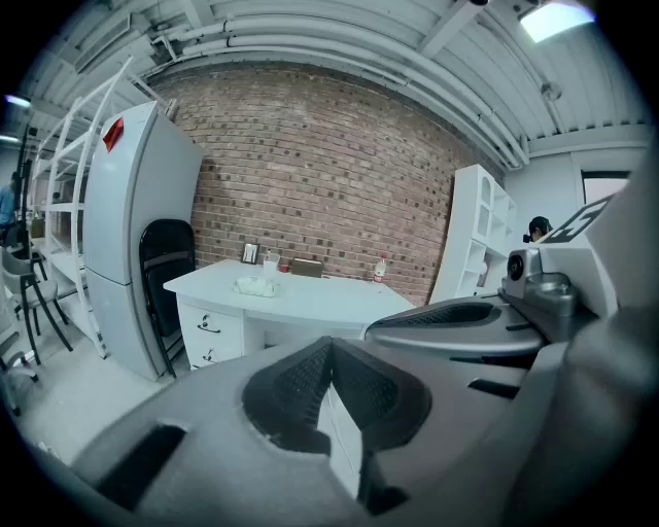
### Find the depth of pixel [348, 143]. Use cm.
It's about 100.1 centimetres away.

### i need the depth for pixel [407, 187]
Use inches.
The depth is 45.2 inches.

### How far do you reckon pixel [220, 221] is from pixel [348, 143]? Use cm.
It comes to 109.9 centimetres.

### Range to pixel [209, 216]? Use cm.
It's about 93.2 centimetres away.

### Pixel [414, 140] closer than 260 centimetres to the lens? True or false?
true

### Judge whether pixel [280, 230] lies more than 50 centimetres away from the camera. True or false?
true

